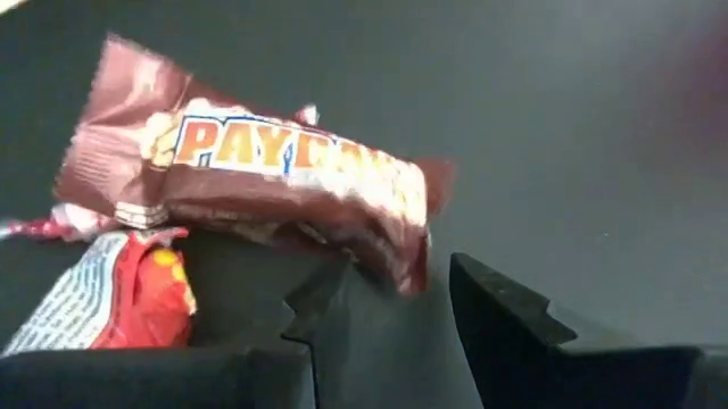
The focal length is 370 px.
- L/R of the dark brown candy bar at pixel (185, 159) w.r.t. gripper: left
